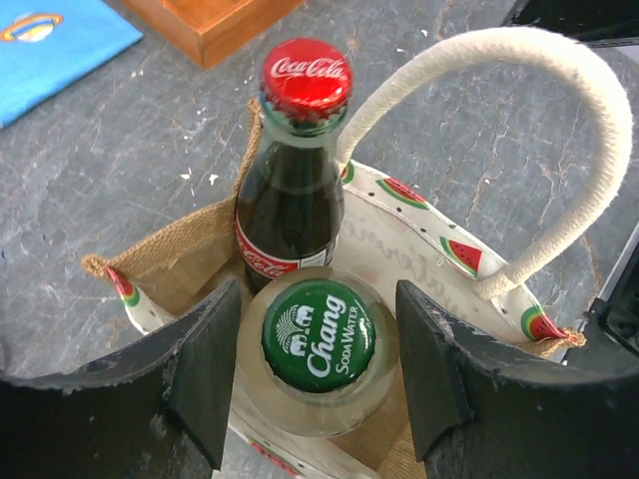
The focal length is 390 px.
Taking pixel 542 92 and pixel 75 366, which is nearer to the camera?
pixel 75 366

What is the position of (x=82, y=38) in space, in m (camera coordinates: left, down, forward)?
(0.241, -0.199, 0.382)

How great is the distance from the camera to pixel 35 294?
1.003ft

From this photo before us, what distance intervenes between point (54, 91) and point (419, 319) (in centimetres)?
41.0

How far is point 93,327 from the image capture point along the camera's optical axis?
0.30 m

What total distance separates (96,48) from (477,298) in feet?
1.37

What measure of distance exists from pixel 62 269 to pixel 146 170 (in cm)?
11.0

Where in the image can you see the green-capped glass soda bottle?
(318, 400)

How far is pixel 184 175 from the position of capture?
1.179ft

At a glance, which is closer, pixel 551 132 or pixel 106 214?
pixel 106 214

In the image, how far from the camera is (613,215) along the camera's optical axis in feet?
1.36

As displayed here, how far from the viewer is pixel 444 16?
483 mm

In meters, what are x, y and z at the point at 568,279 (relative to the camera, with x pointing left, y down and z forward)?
(-0.238, 0.040, 0.379)

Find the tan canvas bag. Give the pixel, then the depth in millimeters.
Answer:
[181,259], 210 millimeters

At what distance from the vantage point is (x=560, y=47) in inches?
4.32

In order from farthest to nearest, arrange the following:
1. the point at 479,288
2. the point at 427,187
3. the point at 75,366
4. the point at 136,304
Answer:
the point at 427,187, the point at 75,366, the point at 479,288, the point at 136,304

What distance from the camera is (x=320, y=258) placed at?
0.671 feet

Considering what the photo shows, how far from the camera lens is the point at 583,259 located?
0.39 m

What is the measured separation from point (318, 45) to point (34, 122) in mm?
362
